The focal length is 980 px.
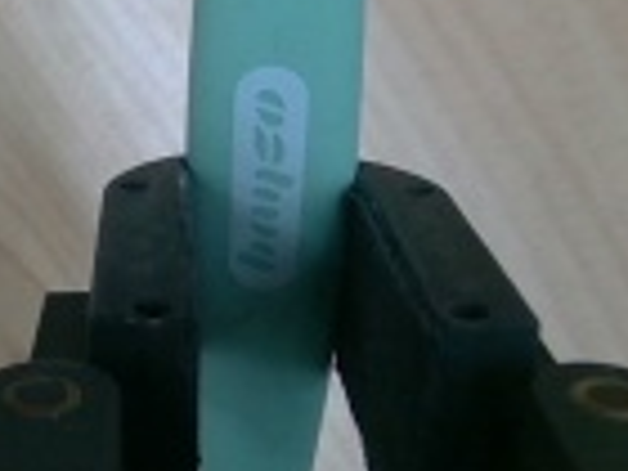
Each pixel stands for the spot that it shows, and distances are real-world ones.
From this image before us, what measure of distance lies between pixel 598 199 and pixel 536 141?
0.068ft

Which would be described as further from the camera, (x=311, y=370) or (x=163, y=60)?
(x=163, y=60)

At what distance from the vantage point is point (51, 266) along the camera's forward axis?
19.9 cm

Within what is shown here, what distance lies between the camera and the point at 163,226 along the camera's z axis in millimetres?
88

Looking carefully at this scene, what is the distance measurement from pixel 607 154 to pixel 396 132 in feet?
0.169

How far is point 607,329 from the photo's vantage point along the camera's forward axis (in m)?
0.238

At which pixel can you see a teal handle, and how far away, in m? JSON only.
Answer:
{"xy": [275, 109], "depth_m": 0.093}

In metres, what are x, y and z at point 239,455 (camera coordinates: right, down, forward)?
(-0.009, 0.025, 0.112)

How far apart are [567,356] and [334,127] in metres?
0.156

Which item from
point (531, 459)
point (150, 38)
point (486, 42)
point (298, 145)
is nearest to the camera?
point (531, 459)

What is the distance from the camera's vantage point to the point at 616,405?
75mm

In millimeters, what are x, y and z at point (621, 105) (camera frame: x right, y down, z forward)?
(70, -31, 236)

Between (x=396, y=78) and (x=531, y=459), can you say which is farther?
(x=396, y=78)

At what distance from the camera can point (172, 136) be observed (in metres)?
0.206

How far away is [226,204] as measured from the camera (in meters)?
0.097

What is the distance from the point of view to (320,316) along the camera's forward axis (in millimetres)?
104

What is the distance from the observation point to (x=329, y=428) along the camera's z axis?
22.1cm
